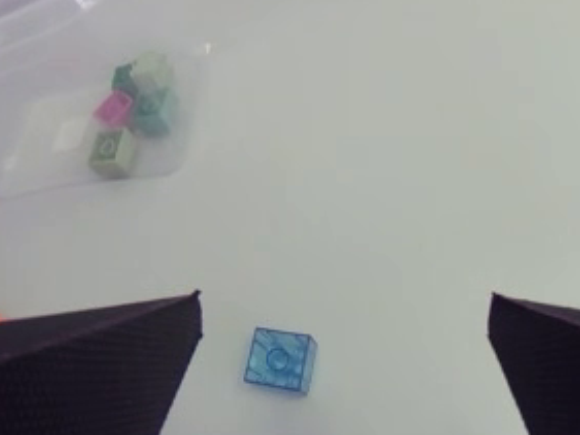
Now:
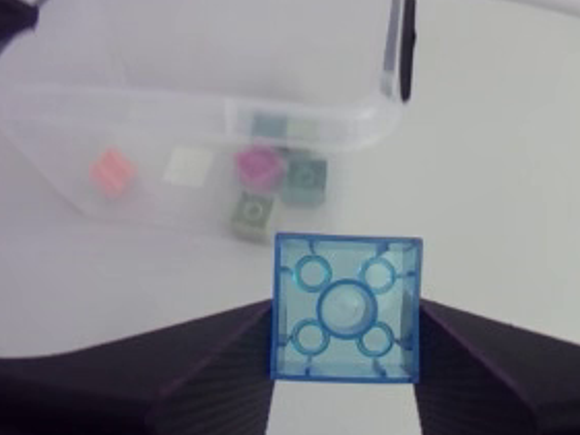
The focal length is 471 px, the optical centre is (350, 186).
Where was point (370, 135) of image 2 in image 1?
[82, 9]
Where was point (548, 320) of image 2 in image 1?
[415, 184]
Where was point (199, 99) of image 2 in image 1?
out of view
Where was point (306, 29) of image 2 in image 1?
out of view
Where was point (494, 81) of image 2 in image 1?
out of view
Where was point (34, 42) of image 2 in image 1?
out of view
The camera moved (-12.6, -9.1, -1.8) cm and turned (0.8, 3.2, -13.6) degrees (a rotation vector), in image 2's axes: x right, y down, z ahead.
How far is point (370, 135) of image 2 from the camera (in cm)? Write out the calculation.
Same point in image 1: (82, 9)
Lens distortion: too large to triangulate
Estimated depth: about 20.4 cm
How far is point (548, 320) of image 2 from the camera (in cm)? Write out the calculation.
Same point in image 1: (415, 184)
Lens distortion: too large to triangulate
Estimated depth: about 32.6 cm
